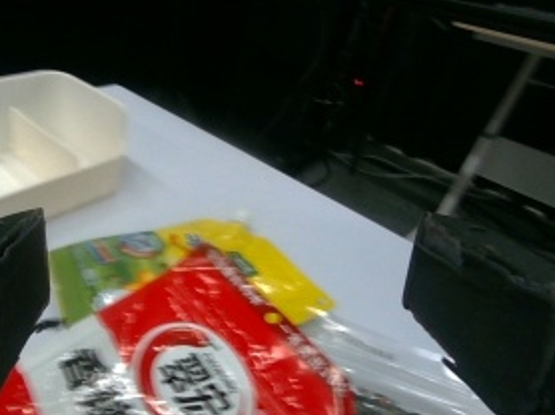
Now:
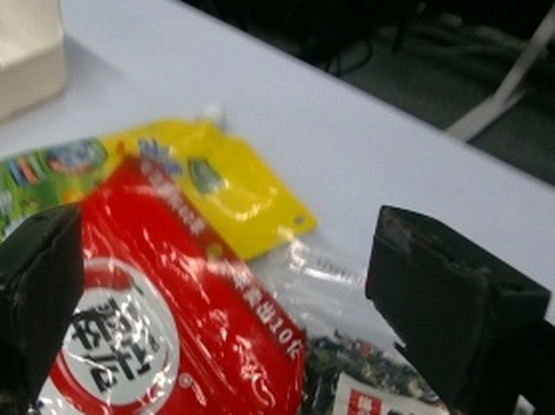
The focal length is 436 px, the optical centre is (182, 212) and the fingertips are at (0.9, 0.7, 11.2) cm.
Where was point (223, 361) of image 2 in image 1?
[289, 399]
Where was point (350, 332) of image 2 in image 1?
[368, 388]
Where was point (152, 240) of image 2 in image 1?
[219, 308]
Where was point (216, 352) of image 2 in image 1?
[282, 393]
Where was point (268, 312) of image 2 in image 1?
[317, 362]
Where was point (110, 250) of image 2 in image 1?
[186, 315]
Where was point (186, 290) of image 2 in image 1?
[251, 346]
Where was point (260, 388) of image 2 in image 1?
out of view
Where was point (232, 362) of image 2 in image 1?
[296, 400]
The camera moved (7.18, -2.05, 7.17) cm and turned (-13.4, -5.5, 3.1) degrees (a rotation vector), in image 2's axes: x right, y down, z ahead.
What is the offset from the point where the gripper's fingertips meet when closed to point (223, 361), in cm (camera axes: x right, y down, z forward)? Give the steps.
Same point in image 1: (289, 399)
Lens distortion: small
Corrected for the turn = (289, 399) rotated by (13.4, 5.5, -3.1) degrees = (333, 284)
Disparity in x = 333 - 223 = 110 px
Pixels from centre = 333 - 182 = 151 px
Depth = (focal length * move right - pixels from centre * move ahead) / disparity = (436 * 7.18 - 151 * 7.17) / 110 = (3130.48 - 1082.67) / 110 = 2047.81 / 110 = 18.6 cm
Right of the camera = (x - centre x) * depth / focal length = (223 - 182) * 18.6 / 436 = 1.7 cm
Down from the camera = (y - centre y) * depth / focal length = (361 - 212) * 18.6 / 436 = 6.4 cm
From the fingertips = (right, down, depth) - fingertips = (1.7, 6.4, 18.6) - (0.9, 0.7, 11.2) = (0.8, 5.7, 7.4) cm
Between the fingers? no
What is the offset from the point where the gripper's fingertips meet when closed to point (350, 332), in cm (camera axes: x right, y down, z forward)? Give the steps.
Same point in image 1: (368, 388)
Lens distortion: small
Corrected for the turn = (368, 388) rotated by (13.4, 5.5, -3.1) degrees = (413, 272)
Disparity in x = 413 - 350 = 63 px
Pixels from centre = 413 - 182 = 231 px
Depth = (focal length * move right - pixels from centre * move ahead) / disparity = (436 * 7.18 - 231 * 7.17) / 63 = (3130.48 - 1656.27) / 63 = 1474.21 / 63 = 23.4 cm
Right of the camera = (x - centre x) * depth / focal length = (350 - 182) * 23.4 / 436 = 9.0 cm
Down from the camera = (y - centre y) * depth / focal length = (332 - 212) * 23.4 / 436 = 6.4 cm
From the fingertips = (right, down, depth) - fingertips = (9.0, 6.4, 23.4) - (0.9, 0.7, 11.2) = (8.1, 5.7, 12.2) cm
Between the fingers? no
